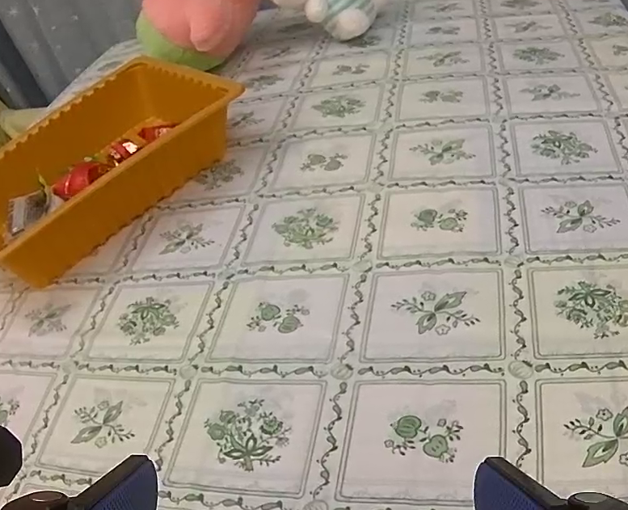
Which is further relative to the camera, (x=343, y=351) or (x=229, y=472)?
(x=343, y=351)

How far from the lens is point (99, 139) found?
24.96 inches

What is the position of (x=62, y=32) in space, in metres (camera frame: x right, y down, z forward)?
(-0.608, -0.556, 1.323)

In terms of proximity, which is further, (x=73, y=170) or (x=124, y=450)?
(x=73, y=170)

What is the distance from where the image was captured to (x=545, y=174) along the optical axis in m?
0.438

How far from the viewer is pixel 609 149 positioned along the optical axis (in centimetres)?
44.4

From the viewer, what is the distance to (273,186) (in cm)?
50.9

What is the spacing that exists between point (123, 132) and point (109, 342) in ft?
1.027

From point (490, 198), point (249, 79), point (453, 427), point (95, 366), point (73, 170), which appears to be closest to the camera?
point (453, 427)

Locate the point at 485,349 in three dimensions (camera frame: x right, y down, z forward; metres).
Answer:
(0.098, 0.053, 0.332)

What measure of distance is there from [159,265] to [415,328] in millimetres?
217

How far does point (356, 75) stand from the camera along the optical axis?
0.621 meters

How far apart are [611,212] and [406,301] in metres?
0.165

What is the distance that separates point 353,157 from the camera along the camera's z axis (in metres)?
0.511

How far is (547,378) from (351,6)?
20.60 inches

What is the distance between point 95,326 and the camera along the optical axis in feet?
1.415

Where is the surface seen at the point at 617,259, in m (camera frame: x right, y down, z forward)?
(0.196, -0.001, 0.358)

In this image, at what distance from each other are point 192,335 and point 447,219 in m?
0.195

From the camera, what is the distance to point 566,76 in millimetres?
535

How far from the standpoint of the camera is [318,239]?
0.440 meters

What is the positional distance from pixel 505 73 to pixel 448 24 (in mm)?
160

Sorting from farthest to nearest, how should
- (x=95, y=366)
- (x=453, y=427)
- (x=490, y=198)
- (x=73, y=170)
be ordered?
(x=73, y=170) > (x=490, y=198) > (x=95, y=366) > (x=453, y=427)

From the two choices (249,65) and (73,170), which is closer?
(73,170)
